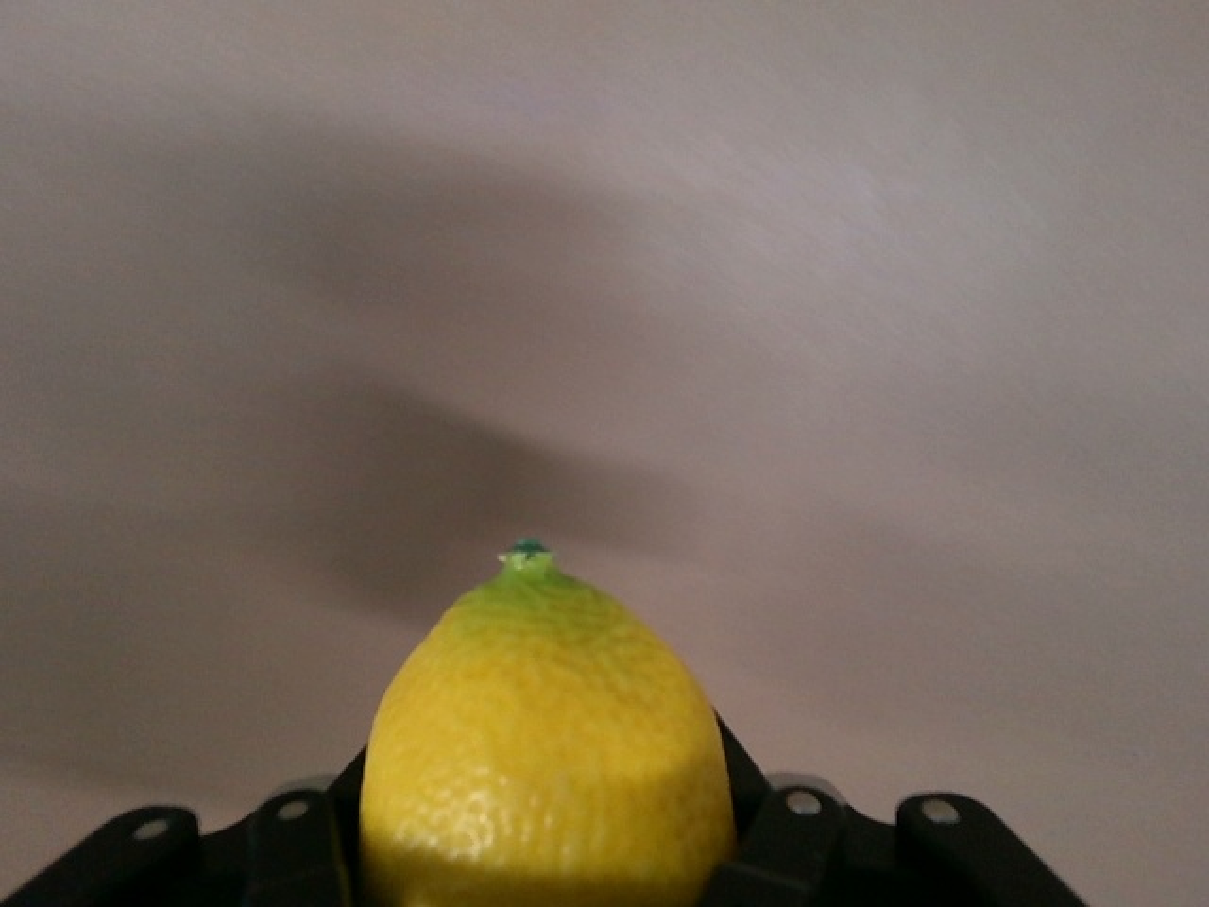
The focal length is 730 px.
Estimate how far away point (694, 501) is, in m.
0.246
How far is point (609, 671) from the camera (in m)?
0.106
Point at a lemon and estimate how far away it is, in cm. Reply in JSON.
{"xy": [548, 764], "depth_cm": 9.4}
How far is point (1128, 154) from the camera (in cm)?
21.1
